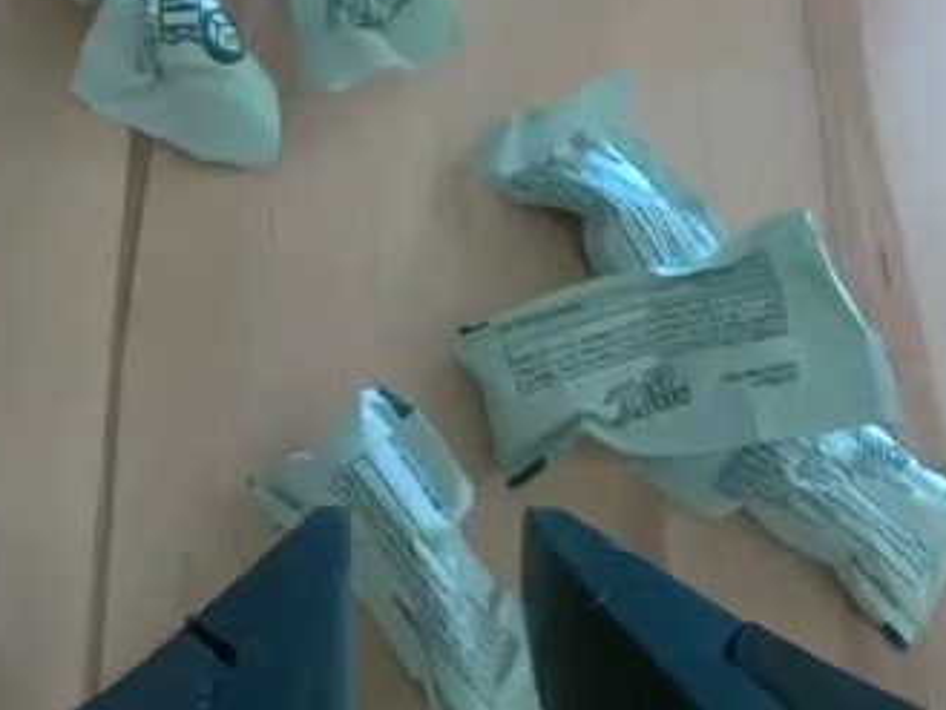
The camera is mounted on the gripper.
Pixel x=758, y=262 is 2.0 centimeters above the table.
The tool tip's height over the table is 3.1 centimeters.
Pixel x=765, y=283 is 2.0 centimeters above the table.
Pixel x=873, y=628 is 0.0 centimeters above the table.
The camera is 13.9 centimeters above the table.
